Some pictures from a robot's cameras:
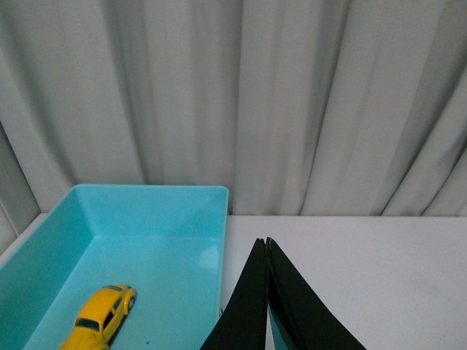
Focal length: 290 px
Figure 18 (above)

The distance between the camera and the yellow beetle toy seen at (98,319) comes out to 13 in.
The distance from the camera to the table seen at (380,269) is 18 in.
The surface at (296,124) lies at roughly 17 in from the camera.
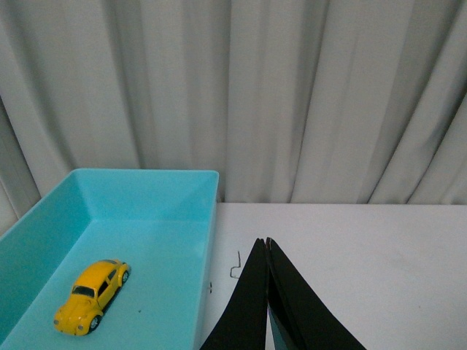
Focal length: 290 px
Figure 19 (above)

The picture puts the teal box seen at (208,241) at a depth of 13 in.
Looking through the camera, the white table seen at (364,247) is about 19 in away.
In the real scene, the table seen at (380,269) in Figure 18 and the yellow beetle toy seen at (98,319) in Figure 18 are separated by 16 in, point to point.
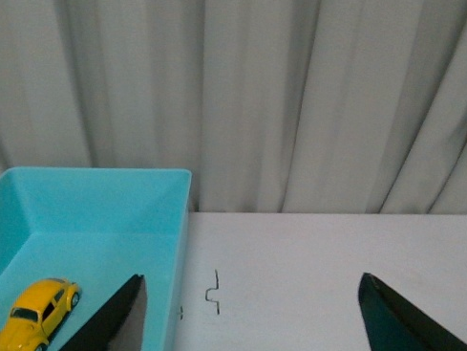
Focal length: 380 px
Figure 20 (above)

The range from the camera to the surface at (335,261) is 20 in.
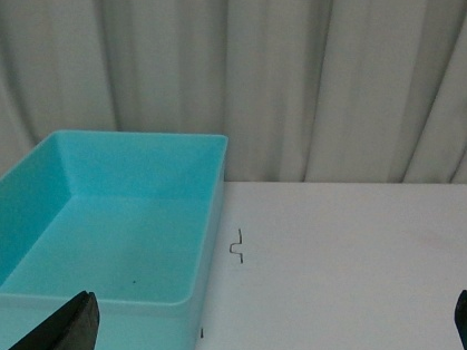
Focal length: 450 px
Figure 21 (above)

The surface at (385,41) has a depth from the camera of 22 in.
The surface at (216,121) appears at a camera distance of 24 in.
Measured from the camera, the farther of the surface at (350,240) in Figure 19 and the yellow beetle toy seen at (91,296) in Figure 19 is the surface at (350,240) in Figure 19.
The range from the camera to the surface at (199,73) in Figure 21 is 23 in.
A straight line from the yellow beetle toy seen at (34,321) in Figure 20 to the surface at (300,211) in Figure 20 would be 16 in long.
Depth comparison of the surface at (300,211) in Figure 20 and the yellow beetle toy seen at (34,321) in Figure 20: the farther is the surface at (300,211) in Figure 20.
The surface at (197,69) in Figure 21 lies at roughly 23 in from the camera.
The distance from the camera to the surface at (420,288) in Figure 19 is 16 in.
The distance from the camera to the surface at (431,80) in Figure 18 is 16 in.
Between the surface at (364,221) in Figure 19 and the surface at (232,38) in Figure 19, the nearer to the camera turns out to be the surface at (232,38) in Figure 19.
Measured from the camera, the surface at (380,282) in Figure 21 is 19 in away.
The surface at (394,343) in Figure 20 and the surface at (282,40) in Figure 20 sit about 17 in from each other.
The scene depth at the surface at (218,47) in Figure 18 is 15 in.
